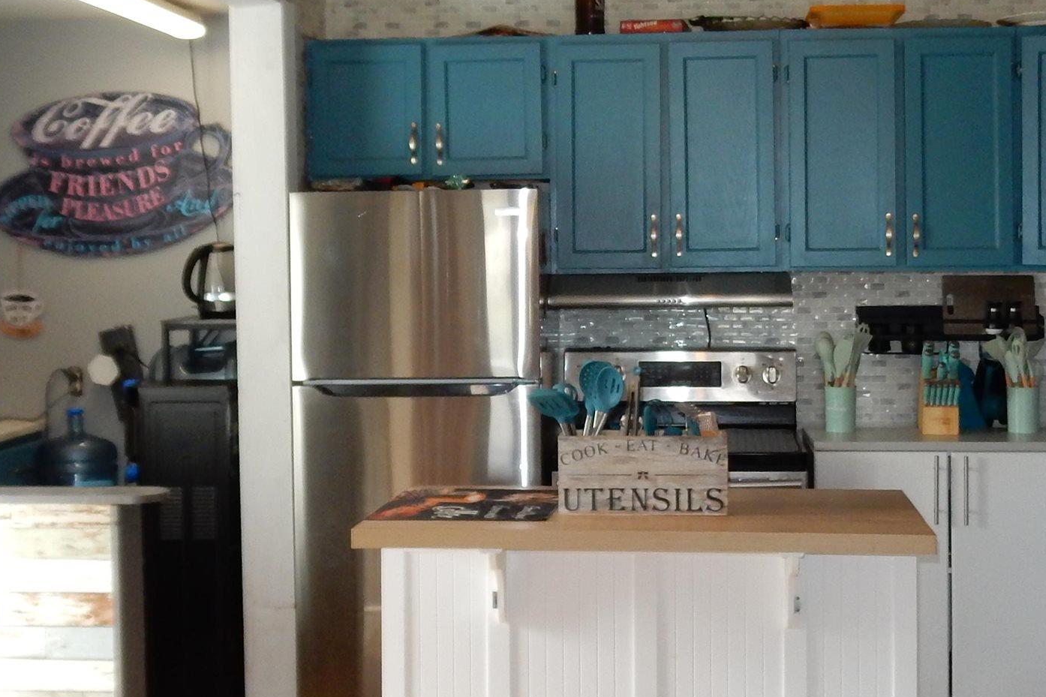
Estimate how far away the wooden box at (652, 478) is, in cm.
369.1
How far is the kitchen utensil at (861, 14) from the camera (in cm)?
534.1
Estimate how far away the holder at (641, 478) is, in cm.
369.1
